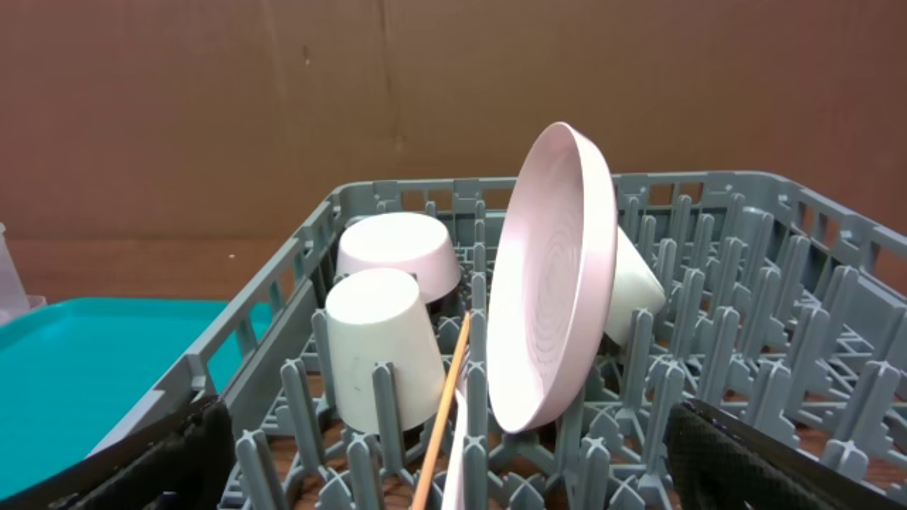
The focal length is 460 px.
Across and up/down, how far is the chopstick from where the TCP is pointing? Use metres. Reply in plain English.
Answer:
The lateral and vertical move bringing the gripper in line with the chopstick is 0.015 m left and 0.145 m down.
